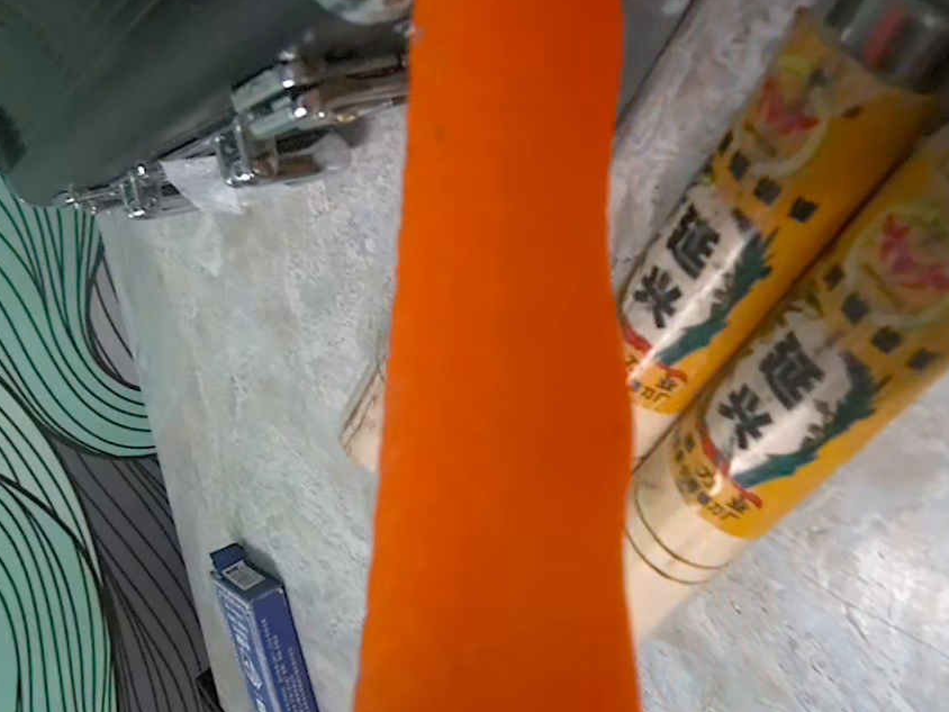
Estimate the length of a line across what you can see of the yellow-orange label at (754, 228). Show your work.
Actual size ≈ 2.0 cm
Edge pixels: (690, 186), (809, 264)
Size in pixels = √((809 - 690)² + (264 - 186)²) = 142 px
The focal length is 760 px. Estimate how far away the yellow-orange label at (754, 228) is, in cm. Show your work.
Depth = focal length × actual size / size in pixels = 760 × 2.0 / 142 = 10.7 cm
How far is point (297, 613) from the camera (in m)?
0.379
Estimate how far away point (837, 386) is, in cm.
10.6
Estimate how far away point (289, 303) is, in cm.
28.7
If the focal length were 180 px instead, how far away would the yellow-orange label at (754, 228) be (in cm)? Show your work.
Depth = focal length × actual size / size in pixels = 180 × 2.0 / 142 = 2.5 cm
